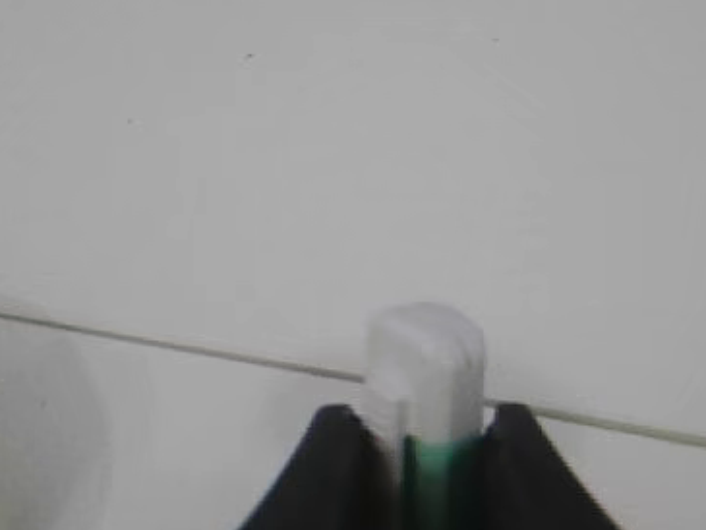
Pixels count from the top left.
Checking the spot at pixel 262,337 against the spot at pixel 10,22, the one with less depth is the spot at pixel 262,337.
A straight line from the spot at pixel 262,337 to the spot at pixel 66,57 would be 22.4 cm long.
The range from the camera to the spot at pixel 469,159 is 37.5 cm.
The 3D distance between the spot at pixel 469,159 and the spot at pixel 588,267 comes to 7.5 cm.
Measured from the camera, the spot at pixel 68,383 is 33.7 cm away.
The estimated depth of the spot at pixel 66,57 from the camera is 48.1 cm.
